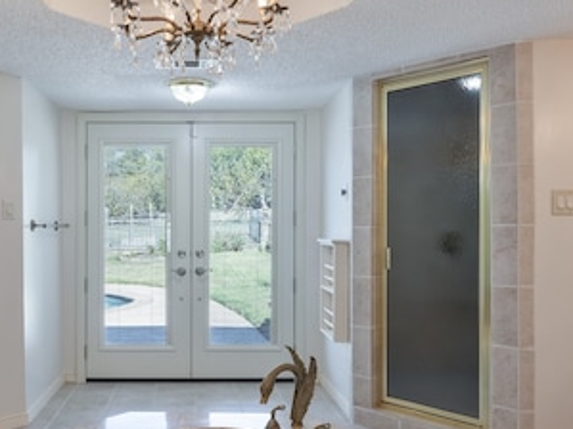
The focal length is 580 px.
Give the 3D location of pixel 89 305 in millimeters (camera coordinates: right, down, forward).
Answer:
(-1600, 739, 4474)

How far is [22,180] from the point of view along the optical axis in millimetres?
3392

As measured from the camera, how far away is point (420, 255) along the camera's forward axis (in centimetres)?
361

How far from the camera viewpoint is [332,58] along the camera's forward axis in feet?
11.1

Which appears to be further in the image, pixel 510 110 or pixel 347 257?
pixel 347 257

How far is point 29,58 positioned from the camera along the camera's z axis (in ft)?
10.0

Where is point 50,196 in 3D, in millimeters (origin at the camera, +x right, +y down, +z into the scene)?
(-1767, -137, 4121)

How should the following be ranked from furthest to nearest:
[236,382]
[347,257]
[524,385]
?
[236,382] → [347,257] → [524,385]

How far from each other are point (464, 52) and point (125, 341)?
124 inches

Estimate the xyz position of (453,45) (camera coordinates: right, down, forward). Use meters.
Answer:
(0.83, -0.87, 3.22)

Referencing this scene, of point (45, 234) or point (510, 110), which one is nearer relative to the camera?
point (510, 110)

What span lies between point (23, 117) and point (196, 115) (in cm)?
149

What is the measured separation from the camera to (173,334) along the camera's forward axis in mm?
4597

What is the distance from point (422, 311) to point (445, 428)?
0.66 m

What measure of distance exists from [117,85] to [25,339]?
1.76 metres

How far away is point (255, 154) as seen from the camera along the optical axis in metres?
4.73

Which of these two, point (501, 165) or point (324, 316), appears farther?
point (324, 316)

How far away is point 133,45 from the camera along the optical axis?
1777 millimetres

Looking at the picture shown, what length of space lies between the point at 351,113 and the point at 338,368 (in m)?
1.76

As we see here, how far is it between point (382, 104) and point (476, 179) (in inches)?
29.2

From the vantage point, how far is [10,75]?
335cm

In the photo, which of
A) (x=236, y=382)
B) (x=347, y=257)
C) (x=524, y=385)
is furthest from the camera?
(x=236, y=382)

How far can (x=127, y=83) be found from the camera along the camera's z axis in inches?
145
